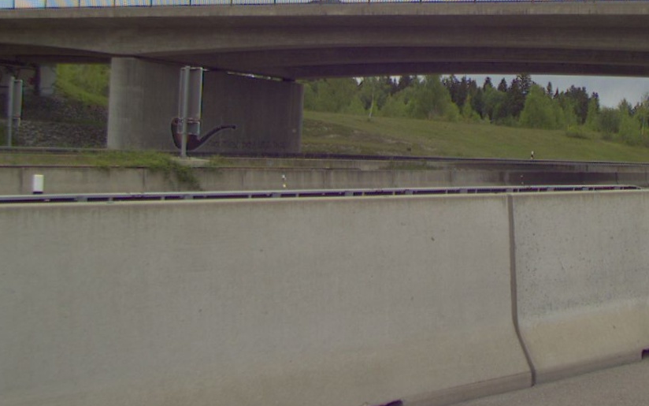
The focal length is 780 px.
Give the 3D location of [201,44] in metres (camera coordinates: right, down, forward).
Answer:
(-6.49, -8.09, 41.41)

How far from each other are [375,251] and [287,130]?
4657 centimetres

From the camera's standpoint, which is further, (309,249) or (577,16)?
(577,16)

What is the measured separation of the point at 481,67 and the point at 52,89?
36.3 m

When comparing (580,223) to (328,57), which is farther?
(328,57)

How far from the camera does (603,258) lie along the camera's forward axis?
5.48 m

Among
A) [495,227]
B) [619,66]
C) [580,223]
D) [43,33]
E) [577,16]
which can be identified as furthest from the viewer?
[43,33]

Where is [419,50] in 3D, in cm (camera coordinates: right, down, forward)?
(510, -786, 4089)

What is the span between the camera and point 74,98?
63.7 meters

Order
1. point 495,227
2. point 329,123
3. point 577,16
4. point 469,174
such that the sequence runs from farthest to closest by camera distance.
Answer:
point 329,123
point 469,174
point 577,16
point 495,227

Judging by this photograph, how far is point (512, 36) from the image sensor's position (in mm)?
33323

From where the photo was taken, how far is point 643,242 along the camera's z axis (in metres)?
5.71

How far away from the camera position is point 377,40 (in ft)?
120

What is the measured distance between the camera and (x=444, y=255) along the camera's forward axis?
472 cm

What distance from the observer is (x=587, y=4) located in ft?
97.6

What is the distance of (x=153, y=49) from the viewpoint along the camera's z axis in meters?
43.0

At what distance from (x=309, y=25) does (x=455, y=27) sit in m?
7.58

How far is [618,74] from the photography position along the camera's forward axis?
41.2 meters

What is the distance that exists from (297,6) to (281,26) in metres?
3.02

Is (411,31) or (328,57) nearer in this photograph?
(411,31)

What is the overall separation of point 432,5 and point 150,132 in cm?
1914

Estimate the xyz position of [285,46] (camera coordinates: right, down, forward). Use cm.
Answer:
(-195, -764, 3935)

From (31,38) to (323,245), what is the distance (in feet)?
155
